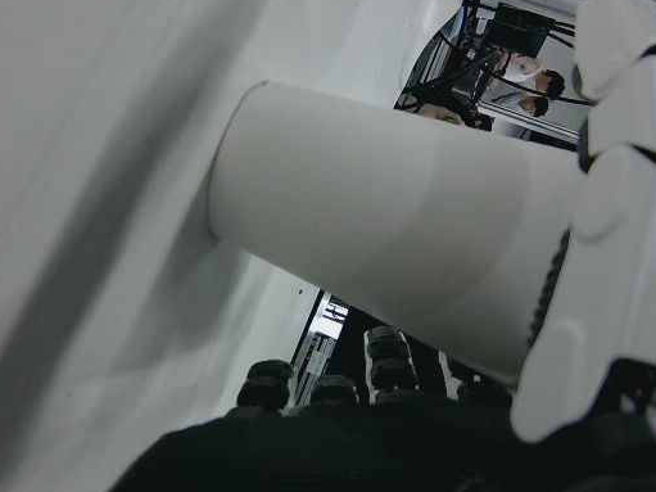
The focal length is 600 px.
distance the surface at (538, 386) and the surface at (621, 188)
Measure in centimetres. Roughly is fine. Around 3 centimetres.
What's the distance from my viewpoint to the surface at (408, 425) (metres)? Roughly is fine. Approximately 0.09 metres.
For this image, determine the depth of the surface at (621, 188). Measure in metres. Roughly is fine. I'd say 0.08 metres.
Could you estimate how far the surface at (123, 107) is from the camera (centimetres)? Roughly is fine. Roughly 11 centimetres.
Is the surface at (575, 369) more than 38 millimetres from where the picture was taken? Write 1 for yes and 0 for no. 1
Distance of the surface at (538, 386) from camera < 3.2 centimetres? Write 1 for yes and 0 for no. 0
